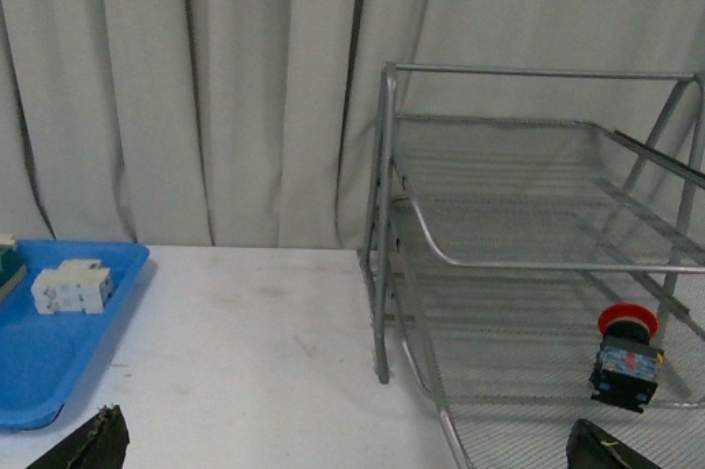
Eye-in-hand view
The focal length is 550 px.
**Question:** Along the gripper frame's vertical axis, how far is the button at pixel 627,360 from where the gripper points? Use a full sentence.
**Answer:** The TCP, moving up or down in the tool frame to center on the button at pixel 627,360, needs to go 14.3 centimetres down.

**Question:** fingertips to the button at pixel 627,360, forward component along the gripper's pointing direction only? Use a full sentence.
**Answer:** In the gripper's forward direction, the gap from the tips to the button at pixel 627,360 measures 21.0 centimetres.

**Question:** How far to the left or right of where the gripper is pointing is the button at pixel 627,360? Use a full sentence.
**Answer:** For the fingers to line up with the button at pixel 627,360, the hand should shift 21.5 centimetres right.

